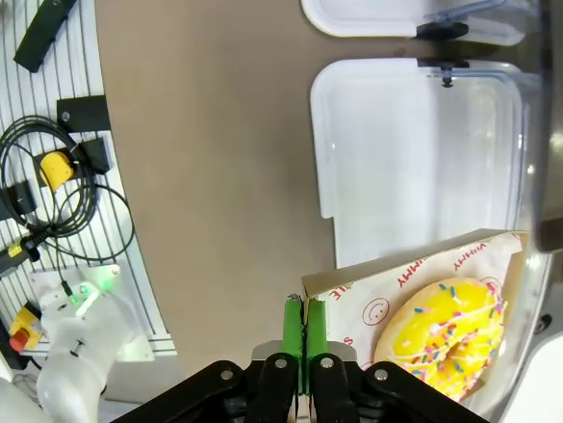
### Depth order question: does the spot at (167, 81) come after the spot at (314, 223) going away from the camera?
Nope

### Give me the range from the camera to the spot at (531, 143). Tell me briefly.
Around 0.409 m.

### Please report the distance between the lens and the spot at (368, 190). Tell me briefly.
It's about 0.428 m away.

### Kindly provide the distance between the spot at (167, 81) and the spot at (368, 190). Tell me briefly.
About 0.276 m apart.

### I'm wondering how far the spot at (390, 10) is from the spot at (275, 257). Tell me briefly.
Estimated: 0.341 m.

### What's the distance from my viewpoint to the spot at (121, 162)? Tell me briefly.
About 0.398 m.

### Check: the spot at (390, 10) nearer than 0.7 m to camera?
Yep

